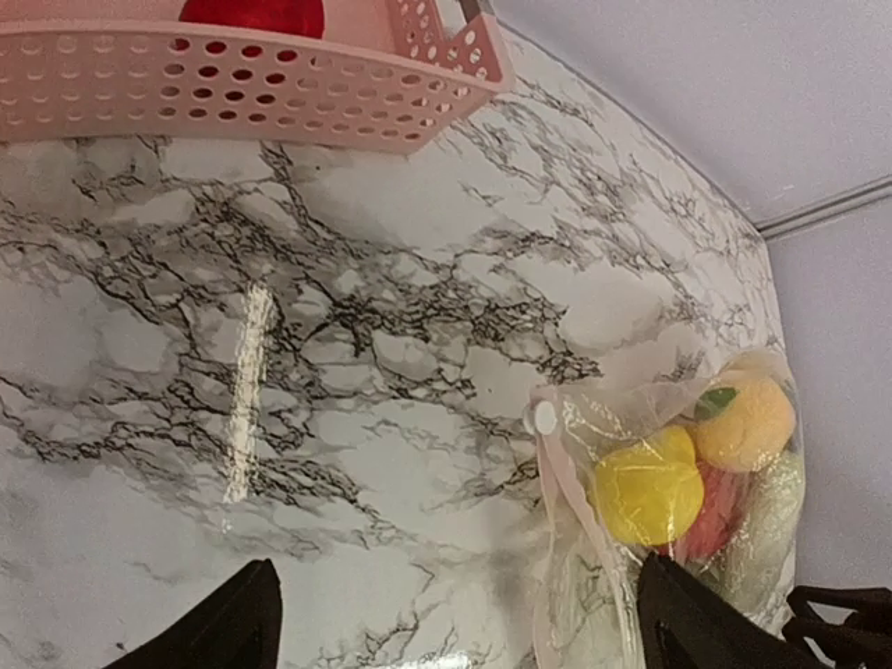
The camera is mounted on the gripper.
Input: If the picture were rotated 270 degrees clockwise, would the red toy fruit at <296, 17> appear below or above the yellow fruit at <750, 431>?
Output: below
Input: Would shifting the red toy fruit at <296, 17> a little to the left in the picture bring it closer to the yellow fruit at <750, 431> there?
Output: no
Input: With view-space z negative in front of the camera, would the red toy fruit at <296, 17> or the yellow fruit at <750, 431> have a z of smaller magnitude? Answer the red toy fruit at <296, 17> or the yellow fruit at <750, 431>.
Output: the red toy fruit
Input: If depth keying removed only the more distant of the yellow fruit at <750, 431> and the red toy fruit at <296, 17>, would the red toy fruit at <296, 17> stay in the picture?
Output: yes
